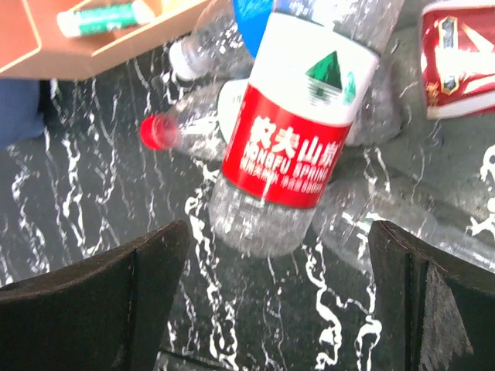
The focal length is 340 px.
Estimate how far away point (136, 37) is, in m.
0.295
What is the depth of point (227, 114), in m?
0.247
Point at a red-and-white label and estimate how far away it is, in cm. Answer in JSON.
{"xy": [315, 67], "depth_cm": 15.5}
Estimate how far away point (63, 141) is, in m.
0.419
